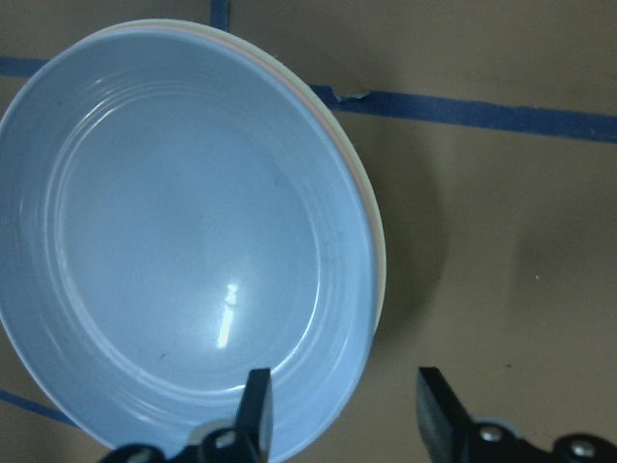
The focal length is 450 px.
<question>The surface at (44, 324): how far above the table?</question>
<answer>3.3 cm.</answer>
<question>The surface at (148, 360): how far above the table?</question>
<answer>1.9 cm.</answer>
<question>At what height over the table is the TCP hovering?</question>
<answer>6.5 cm.</answer>
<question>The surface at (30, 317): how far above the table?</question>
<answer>3.7 cm.</answer>
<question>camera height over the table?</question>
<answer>19.6 cm.</answer>
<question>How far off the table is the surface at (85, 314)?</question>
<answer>2.0 cm.</answer>
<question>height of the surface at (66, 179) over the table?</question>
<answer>1.7 cm.</answer>
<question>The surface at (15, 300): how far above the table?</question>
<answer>4.0 cm.</answer>
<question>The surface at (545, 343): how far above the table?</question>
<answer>0.0 cm.</answer>
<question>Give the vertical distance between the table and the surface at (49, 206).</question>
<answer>2.1 cm.</answer>
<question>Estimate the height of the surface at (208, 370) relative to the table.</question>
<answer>1.6 cm.</answer>
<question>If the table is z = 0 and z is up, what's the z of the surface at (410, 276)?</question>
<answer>0.0 cm.</answer>
